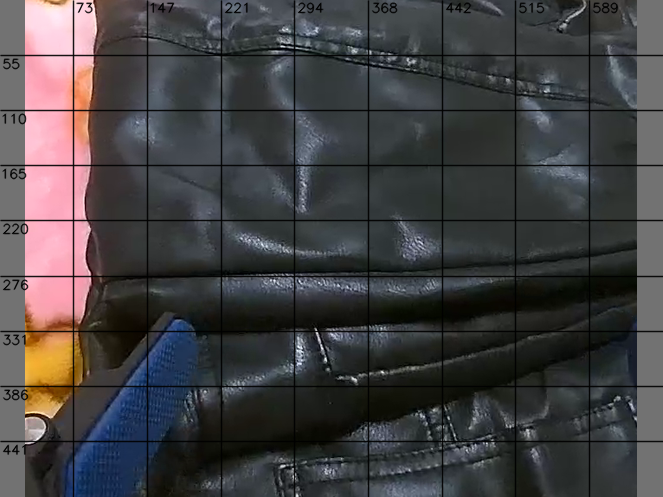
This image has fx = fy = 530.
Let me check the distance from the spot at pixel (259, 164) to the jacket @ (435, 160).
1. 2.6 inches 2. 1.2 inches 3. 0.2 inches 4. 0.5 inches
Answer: 1
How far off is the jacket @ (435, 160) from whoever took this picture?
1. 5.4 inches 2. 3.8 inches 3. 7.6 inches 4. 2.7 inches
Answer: 3
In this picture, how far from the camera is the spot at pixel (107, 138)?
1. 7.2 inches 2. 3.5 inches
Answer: 1
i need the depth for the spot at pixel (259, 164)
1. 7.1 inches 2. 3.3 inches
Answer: 1
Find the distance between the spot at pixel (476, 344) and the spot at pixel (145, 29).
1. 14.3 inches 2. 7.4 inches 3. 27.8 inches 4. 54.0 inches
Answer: 2
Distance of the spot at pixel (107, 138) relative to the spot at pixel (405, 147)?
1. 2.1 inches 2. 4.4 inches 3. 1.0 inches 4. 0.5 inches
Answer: 2
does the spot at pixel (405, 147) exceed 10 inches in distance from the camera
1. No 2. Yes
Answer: 1
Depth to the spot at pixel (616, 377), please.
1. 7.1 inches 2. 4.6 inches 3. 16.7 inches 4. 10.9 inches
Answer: 1
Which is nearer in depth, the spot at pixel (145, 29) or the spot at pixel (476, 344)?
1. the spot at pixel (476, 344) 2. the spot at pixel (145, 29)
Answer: 1
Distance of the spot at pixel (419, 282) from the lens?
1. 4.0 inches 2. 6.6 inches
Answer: 2
